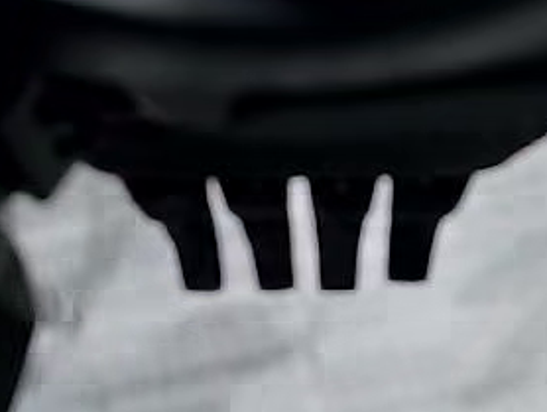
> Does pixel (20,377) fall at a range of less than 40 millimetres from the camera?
nope
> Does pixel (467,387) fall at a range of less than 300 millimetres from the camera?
nope
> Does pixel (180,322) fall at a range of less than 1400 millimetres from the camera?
yep
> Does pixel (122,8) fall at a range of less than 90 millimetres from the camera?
yep
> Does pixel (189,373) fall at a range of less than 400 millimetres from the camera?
nope
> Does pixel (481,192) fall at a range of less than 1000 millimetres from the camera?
yep
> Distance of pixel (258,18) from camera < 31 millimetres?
nope
